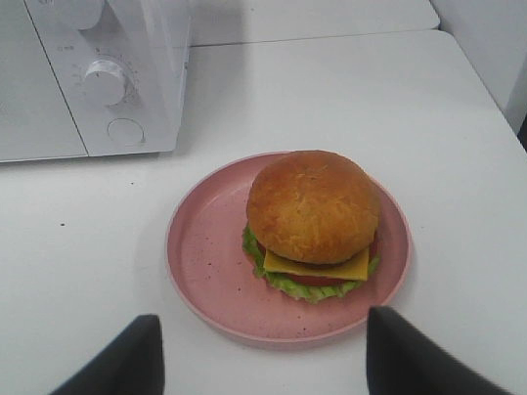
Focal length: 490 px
Would you need to slide right to line up with the plate at (209, 266)? Reply YES or NO.
Answer:
NO
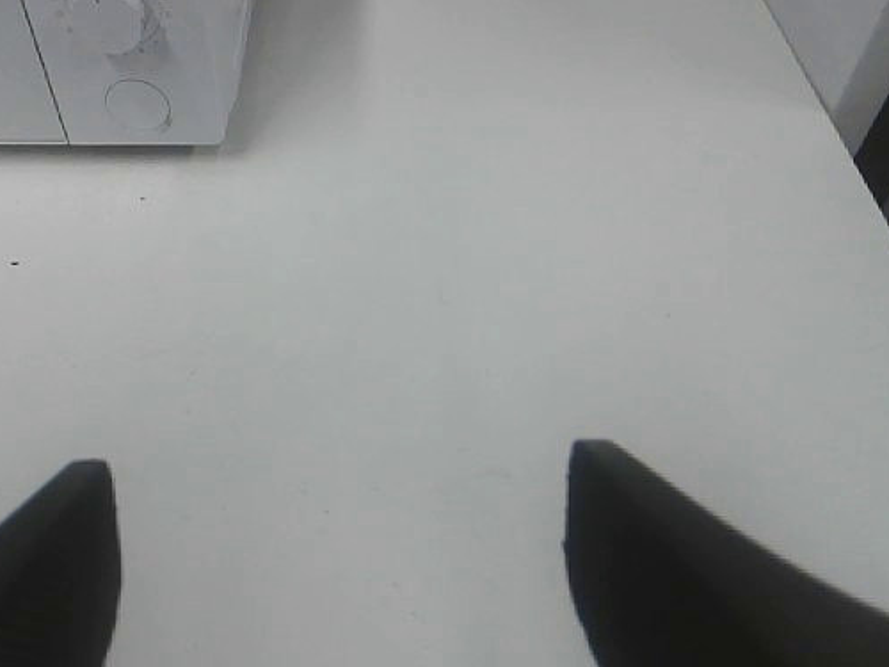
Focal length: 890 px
Would you need to slide right to line up with the round button at (137, 105)? Reply YES or NO.
Answer:
NO
